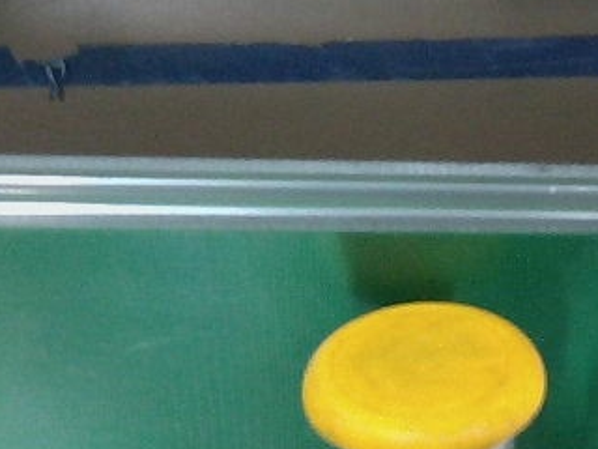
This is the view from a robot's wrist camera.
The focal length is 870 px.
Query: How far back from the lens is the surface at [412, 335], in mm?
Result: 146
Query: Distance, the surface at [94, 322] to the surface at [103, 274], in mm?
Result: 11
Query: How far would I have to move to get from the surface at [507, 290] to the surface at [357, 251] in a straight line, in mm?
Result: 28
Query: How long would a straight line from the surface at [412, 335] to the surface at [352, 232] be, in mm?
Result: 21
